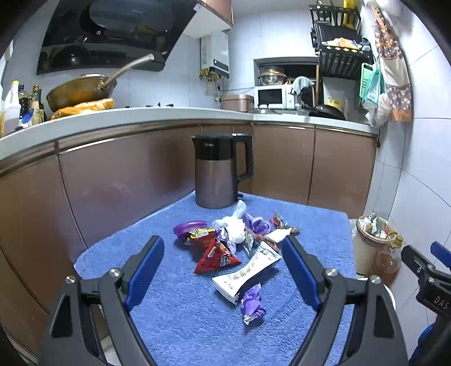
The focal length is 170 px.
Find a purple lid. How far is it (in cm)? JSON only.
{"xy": [180, 230], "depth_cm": 37.4}
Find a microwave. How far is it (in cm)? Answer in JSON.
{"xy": [273, 97], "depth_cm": 148.7}
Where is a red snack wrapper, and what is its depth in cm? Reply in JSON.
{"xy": [216, 256], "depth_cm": 30.7}
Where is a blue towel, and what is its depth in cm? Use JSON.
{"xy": [185, 322], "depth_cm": 20.8}
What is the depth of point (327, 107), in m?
0.957
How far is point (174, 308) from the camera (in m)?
0.231
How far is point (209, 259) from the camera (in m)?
0.301
